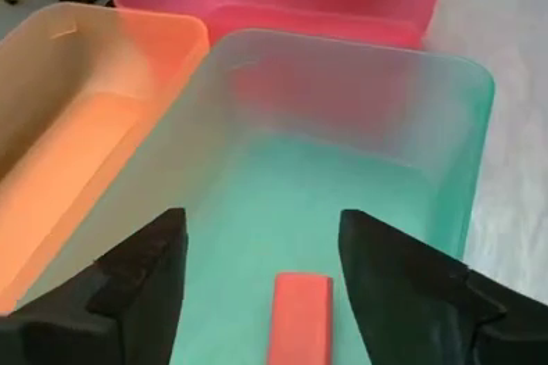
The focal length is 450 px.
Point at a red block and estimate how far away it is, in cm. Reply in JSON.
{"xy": [298, 355], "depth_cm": 17.2}
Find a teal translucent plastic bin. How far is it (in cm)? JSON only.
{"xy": [318, 126], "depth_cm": 25.6}
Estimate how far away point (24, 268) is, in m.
0.239
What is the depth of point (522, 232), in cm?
20.7
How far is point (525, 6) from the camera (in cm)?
31.4
